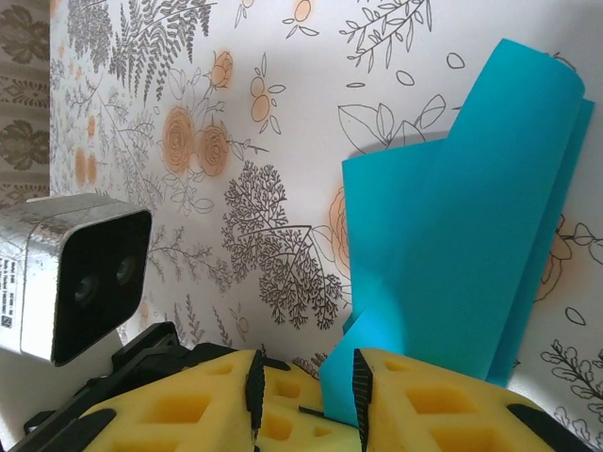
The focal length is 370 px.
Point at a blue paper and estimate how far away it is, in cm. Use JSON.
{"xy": [450, 230], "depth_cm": 9.3}
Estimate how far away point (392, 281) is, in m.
0.104
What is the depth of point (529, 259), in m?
0.089
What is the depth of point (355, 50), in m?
0.125
